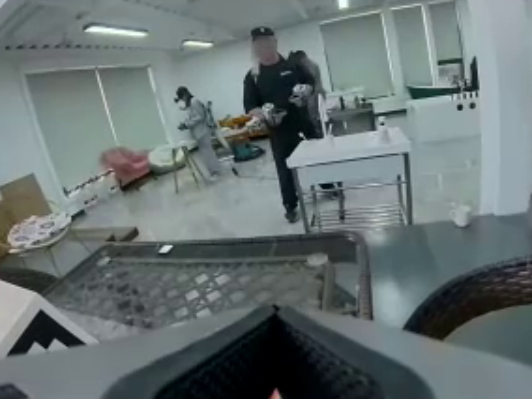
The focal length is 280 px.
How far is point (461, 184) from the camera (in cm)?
244.0
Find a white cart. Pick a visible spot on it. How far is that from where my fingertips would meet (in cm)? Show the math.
Where the fingertips would meet: at (265, 300), depth ≈ 10.7 cm
White cart: at (368, 171), depth ≈ 148.3 cm
Forward = object depth - fingertip depth = 148.3 - 10.7 = 137.6 cm
Right of the fingertips ≈ 46.4 cm
Down from the fingertips ≈ -3.0 cm
Distance = √(forward² + right² + down²) = √(137.6² + 46.4² + (-3.0)²) = 145.2 cm
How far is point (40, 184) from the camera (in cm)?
336.1
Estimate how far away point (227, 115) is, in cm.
582.8
